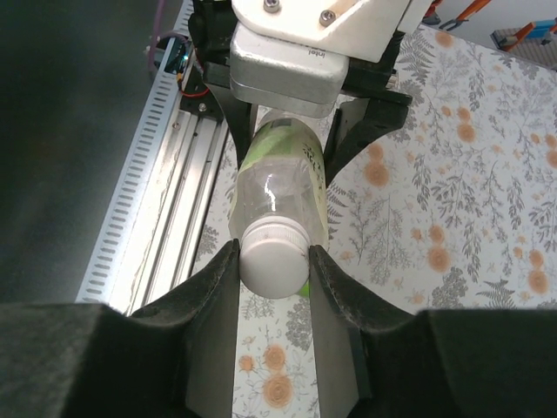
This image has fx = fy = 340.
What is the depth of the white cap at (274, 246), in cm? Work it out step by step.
Actual size ≈ 3.4 cm
Edge pixels: (273, 298), (275, 216)
Apparent size = √((275 − 273)² + (298 − 216)²) = 82 px
Distance = focal length × actual size ÷ apparent size = 340 × 3.4 ÷ 82 = 14.1 cm
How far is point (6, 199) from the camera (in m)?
0.448
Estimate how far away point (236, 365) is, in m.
0.085
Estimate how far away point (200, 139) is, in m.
0.532
